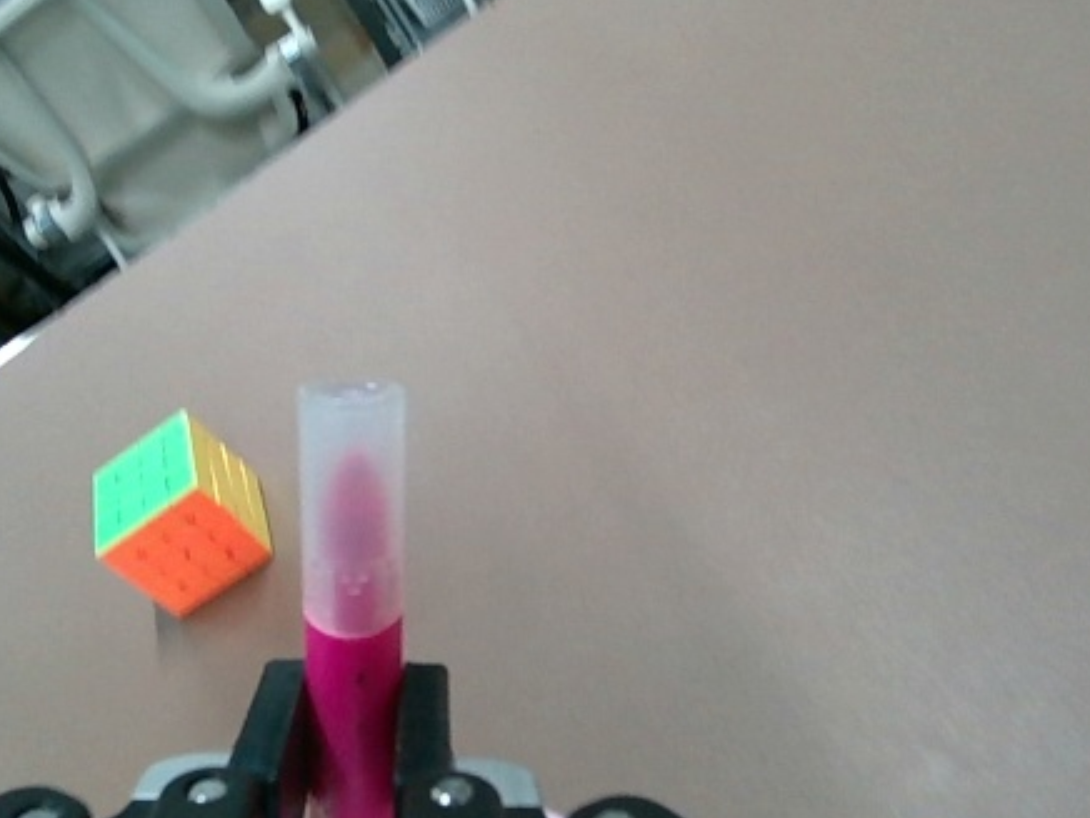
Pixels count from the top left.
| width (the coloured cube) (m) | 0.083 |
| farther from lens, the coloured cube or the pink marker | coloured cube |
